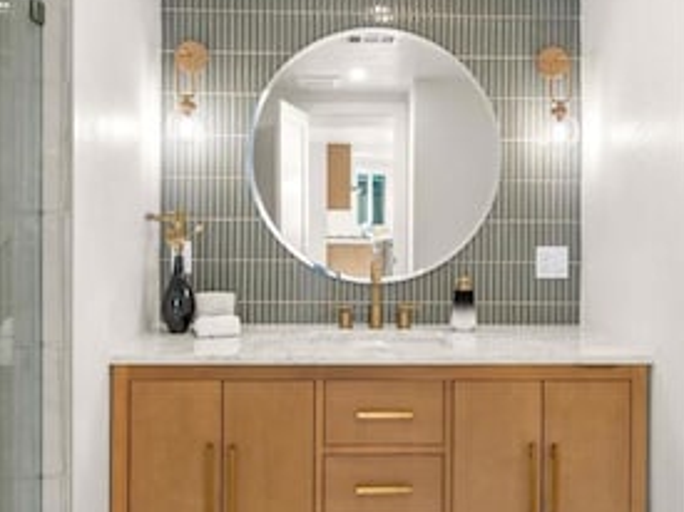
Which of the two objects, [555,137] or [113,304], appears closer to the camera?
[113,304]

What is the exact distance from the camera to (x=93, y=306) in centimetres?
233

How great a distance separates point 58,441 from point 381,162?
1.51 meters

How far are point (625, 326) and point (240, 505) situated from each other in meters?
1.29

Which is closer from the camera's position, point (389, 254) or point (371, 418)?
point (371, 418)

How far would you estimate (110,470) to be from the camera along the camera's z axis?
251cm

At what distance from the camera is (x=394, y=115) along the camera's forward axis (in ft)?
10.3

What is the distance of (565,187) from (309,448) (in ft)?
4.59

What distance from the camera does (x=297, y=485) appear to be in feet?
8.26

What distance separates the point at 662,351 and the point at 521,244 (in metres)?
0.87

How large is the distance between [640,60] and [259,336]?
1.49 metres

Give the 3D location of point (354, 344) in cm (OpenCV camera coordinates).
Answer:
(4, 27, 276)

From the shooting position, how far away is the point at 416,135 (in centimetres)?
316

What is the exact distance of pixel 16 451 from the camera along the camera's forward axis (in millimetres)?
2064

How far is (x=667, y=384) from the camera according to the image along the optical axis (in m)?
2.38

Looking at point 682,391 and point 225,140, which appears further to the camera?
point 225,140

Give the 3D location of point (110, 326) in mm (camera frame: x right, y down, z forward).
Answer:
(-652, 198, 2514)

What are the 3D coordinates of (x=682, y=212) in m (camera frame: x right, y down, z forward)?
(0.89, -0.11, 2.24)

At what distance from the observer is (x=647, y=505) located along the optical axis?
254 centimetres

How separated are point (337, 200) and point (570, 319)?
0.97m

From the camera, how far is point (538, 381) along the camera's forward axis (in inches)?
99.0
